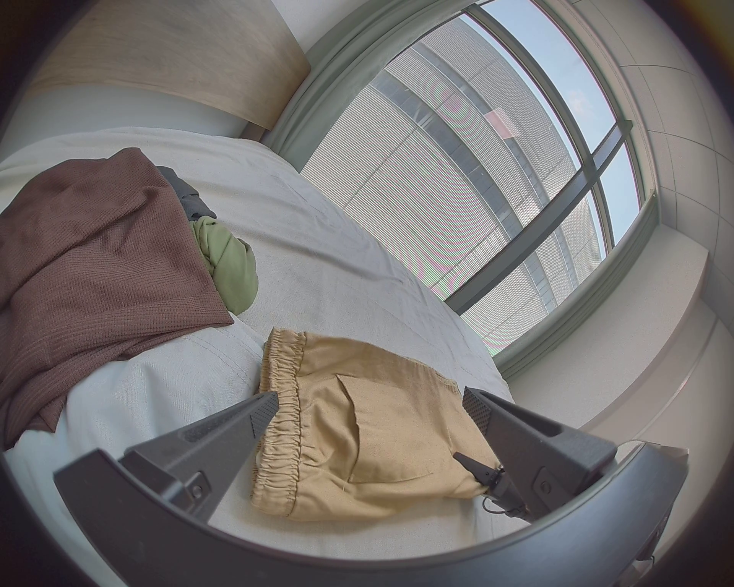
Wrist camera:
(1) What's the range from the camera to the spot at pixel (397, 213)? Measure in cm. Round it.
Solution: About 110 centimeters
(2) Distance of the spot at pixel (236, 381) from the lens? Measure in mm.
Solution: About 132 millimeters
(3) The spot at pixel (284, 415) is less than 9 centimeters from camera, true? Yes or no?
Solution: No
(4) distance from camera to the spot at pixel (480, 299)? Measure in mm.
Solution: About 1311 millimeters
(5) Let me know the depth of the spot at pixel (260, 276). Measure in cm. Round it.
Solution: About 26 centimeters
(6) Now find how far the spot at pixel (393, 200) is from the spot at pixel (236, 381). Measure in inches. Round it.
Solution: About 45 inches
